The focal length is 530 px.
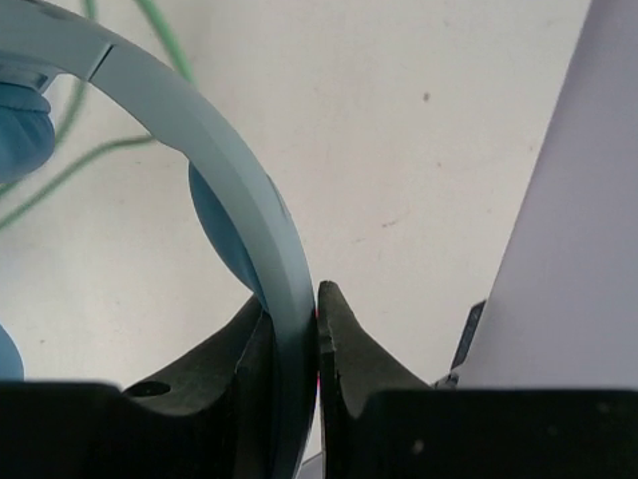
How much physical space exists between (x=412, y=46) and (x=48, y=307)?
0.967 feet

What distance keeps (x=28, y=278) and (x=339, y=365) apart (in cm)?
24.6

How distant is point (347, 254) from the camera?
0.442m

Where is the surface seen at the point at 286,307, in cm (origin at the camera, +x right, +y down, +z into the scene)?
(-0.7, 1.4, 11.1)

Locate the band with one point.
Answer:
[178,83]

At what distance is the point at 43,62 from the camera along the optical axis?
10.2 centimetres

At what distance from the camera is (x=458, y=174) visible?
49.4 centimetres

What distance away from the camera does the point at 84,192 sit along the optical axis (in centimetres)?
27.4

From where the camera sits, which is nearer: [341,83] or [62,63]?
[62,63]

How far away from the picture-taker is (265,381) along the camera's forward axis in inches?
4.07

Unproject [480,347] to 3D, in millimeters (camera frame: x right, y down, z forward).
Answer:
(221, 147, 714)

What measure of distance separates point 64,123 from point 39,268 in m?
0.080

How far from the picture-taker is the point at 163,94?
4.07 inches

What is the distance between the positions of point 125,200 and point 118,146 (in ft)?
0.103

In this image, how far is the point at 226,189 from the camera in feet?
0.349

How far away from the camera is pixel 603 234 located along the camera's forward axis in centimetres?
55.2

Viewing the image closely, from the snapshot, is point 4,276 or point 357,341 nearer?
point 357,341

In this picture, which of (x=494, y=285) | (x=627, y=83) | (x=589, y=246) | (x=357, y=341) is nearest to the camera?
(x=357, y=341)
